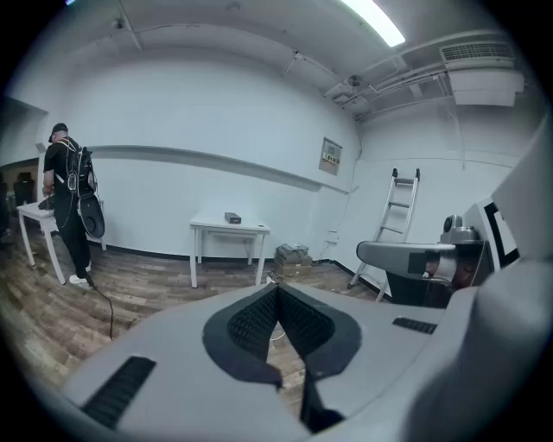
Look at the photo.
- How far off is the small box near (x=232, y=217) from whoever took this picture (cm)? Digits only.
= 127
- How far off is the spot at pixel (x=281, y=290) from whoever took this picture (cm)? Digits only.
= 10
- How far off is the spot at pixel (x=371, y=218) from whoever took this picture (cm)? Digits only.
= 194
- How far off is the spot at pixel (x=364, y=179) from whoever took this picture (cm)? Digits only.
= 212
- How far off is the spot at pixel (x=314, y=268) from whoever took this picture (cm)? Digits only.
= 228
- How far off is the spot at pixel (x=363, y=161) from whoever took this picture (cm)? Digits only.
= 213
